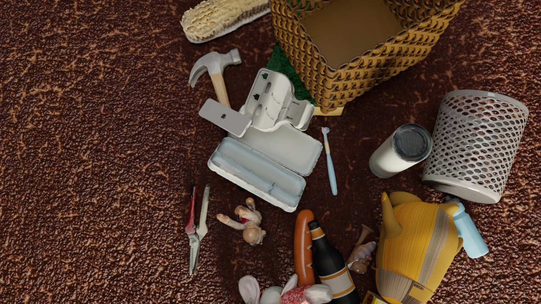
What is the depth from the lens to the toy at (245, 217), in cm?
82.0
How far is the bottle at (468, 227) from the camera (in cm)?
79.0
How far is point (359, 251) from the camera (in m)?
0.773
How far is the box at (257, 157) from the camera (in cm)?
82.9
